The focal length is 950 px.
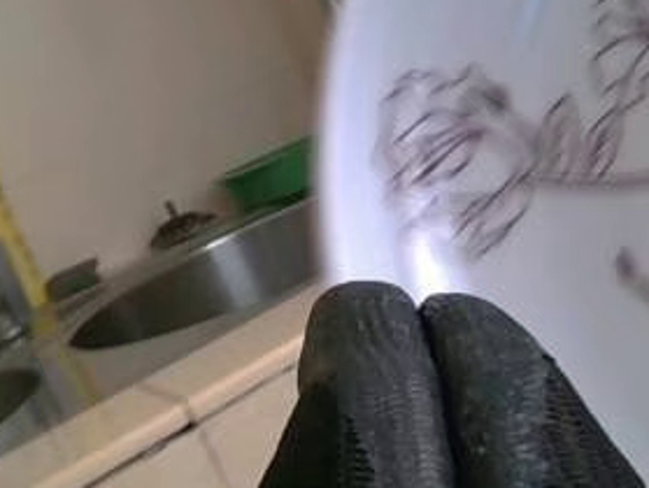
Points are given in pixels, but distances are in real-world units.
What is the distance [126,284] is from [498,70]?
0.76 metres

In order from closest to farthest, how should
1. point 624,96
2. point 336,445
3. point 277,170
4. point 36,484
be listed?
point 336,445
point 624,96
point 36,484
point 277,170

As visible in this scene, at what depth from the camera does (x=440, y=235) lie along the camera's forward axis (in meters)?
0.15

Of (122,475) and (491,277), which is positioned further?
(122,475)

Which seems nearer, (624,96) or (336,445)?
(336,445)

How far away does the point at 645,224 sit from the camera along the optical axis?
147mm

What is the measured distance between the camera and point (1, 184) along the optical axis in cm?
93.7

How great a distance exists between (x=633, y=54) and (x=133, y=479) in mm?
296

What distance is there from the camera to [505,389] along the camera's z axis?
7.4 cm

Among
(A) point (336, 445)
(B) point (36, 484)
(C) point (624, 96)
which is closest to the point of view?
(A) point (336, 445)

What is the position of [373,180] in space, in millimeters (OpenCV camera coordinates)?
(8, -10, 151)

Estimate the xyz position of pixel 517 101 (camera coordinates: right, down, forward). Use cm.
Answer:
(3.1, -2.3, 15.0)

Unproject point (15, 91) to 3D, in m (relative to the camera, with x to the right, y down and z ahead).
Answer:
(-0.302, -0.150, 0.942)

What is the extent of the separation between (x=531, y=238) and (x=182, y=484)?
279 mm

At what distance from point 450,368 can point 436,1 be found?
0.09m

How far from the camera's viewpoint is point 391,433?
0.223 feet

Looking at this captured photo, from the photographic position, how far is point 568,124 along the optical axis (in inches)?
5.90

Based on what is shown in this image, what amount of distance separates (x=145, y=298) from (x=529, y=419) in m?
0.81

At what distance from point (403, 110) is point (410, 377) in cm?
8.2

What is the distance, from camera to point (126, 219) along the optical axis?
3.248 ft

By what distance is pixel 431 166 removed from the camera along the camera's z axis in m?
0.15

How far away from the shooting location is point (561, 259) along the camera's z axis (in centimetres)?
14.9

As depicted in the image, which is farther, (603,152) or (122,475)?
(122,475)
